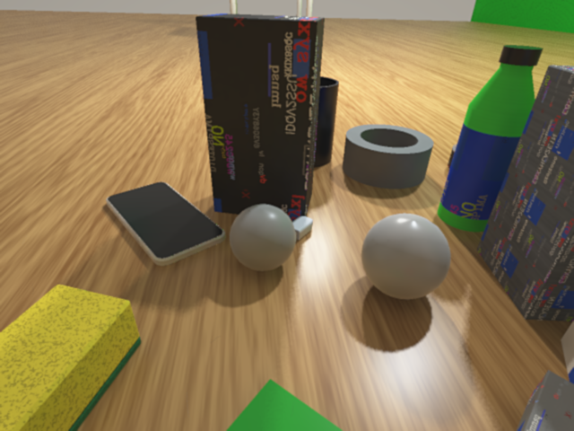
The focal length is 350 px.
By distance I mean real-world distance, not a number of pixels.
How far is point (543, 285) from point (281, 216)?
197mm

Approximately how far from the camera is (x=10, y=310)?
10.39 inches

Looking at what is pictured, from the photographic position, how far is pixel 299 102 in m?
0.31

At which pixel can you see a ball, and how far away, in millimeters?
(262, 237), 274 millimeters

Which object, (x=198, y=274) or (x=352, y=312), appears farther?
(x=198, y=274)

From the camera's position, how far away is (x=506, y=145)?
1.048ft

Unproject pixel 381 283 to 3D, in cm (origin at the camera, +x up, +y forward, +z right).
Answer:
(-5.0, 26.2, 7.0)

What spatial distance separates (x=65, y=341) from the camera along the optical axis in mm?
193

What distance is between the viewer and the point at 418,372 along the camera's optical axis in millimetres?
229

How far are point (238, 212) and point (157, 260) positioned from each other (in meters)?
0.11

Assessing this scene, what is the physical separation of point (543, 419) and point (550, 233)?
126 millimetres

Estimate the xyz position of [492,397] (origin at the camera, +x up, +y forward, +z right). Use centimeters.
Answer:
(-11.1, 21.6, 12.6)

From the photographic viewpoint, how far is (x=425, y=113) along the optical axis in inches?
29.64

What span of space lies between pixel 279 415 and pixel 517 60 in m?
0.33

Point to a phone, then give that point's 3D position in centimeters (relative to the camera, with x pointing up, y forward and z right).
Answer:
(164, 223), at (-0.8, 35.4, -12.3)

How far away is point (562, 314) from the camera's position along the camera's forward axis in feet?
0.87

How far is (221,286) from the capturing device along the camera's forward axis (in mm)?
291

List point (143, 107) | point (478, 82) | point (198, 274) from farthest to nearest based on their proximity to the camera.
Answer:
1. point (478, 82)
2. point (143, 107)
3. point (198, 274)
